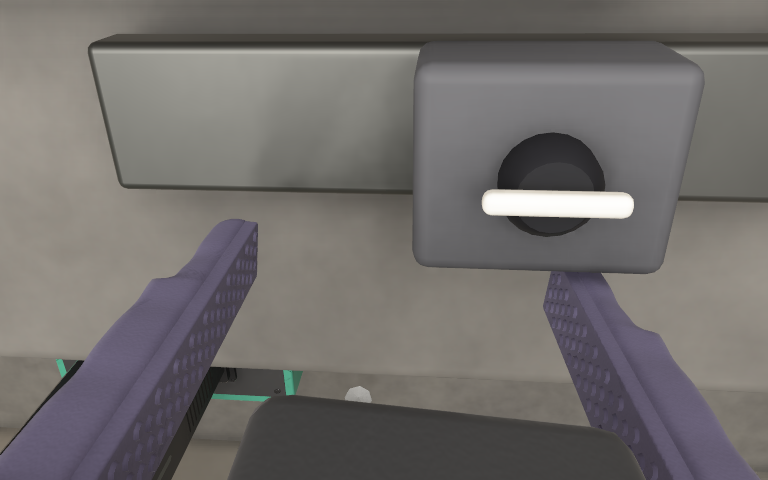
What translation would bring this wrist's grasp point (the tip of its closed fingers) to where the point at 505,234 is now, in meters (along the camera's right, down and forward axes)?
(0.023, -0.008, -0.027)

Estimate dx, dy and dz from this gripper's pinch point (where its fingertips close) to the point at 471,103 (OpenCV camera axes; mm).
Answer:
(13, -36, -41)

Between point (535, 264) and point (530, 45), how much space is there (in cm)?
5.2

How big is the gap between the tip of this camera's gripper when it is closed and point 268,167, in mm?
51

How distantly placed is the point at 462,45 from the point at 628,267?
65mm

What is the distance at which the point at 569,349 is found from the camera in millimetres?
144

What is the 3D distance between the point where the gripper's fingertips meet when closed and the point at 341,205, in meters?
0.054

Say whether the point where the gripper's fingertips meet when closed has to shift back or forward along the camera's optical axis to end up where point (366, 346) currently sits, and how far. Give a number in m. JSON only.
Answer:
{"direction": "forward", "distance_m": 0.075}

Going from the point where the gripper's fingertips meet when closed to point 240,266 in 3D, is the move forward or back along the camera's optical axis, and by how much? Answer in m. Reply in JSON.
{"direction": "back", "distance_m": 0.022}

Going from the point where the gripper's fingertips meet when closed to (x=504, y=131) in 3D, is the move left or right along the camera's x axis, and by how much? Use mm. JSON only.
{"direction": "right", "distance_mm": 20}

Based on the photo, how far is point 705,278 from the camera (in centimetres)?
21.5

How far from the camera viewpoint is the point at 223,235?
0.152 meters

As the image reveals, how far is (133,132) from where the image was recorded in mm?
180

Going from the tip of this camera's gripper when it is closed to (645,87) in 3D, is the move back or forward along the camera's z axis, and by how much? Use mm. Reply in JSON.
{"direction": "back", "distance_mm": 46}

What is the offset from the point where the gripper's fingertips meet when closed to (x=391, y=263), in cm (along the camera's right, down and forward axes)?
(-0.3, 0.2, 5.6)

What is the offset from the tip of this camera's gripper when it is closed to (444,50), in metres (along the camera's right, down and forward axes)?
(0.008, -0.050, -0.030)

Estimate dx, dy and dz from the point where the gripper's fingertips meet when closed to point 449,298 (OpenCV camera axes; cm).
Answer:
(1.9, 1.5, 6.1)

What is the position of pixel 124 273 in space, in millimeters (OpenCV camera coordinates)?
(-102, 13, 237)

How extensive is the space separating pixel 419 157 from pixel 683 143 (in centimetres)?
5.6

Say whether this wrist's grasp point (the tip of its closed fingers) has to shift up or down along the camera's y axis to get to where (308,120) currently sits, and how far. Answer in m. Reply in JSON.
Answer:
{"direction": "up", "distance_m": 0.041}
